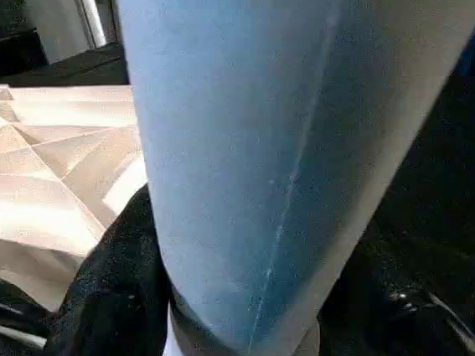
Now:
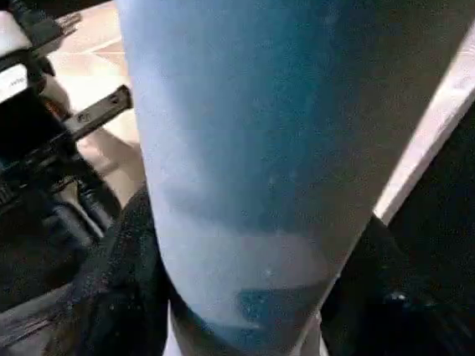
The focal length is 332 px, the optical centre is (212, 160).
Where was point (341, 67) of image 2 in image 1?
on the gripper
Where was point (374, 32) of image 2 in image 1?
on the gripper
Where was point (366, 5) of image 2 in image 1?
on the gripper
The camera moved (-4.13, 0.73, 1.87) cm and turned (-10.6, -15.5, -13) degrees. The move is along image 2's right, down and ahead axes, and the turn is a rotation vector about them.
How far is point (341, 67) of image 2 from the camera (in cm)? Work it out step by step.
Same point in image 1: it moves with the camera, so can't triangulate
Depth ≈ 3.6 cm
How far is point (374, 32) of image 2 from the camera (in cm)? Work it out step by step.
Same point in image 1: it moves with the camera, so can't triangulate
Depth ≈ 3.4 cm
